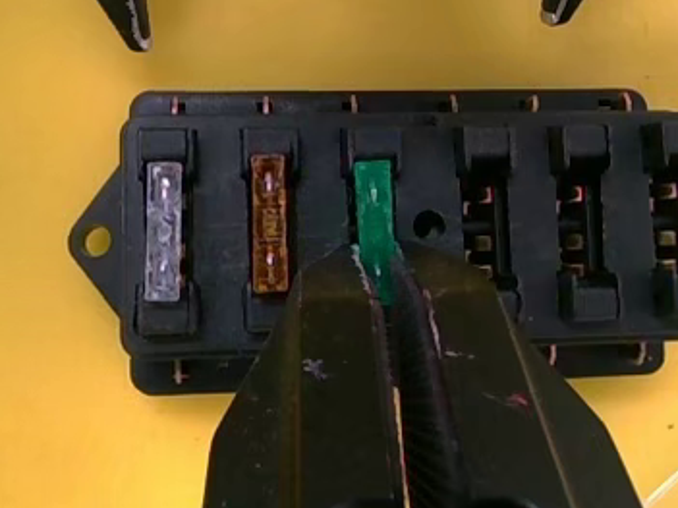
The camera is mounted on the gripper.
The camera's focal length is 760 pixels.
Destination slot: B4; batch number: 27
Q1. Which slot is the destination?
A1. The destination slot is B4.

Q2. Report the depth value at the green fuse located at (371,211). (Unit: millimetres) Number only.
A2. 110

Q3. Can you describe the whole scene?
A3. A black fuse box lies on a yellow surface, with clear, amber and green fuses in its slots and empty slots to the right. Dark gripper jaws reach in from the bottom of the photo, at the green fuse.

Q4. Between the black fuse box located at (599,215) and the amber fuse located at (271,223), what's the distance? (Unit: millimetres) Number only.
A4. 52

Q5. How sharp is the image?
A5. Slightly soft and grainy.

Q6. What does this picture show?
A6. It shows a dark gripper at a green fuse in a black fuse box on a yellow surface.

